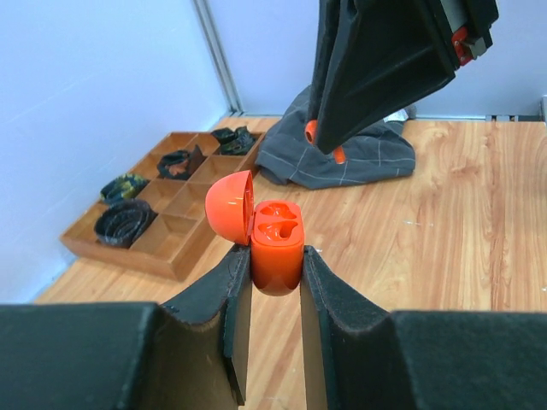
The orange charging case located at <279, 243> lies at a distance from the spot at <319, 30> of about 12.9 centimetres.
The estimated depth of the orange charging case located at <279, 243> from the camera is 11.9 centimetres.
Looking through the camera, the spot at <315, 352> is about 8.2 centimetres away.
The spot at <315, 352> and the spot at <144, 223> sit about 50.2 centimetres from each other.
Of the spot at <312, 369> and the spot at <453, 128>, the camera is closer to the spot at <312, 369>.
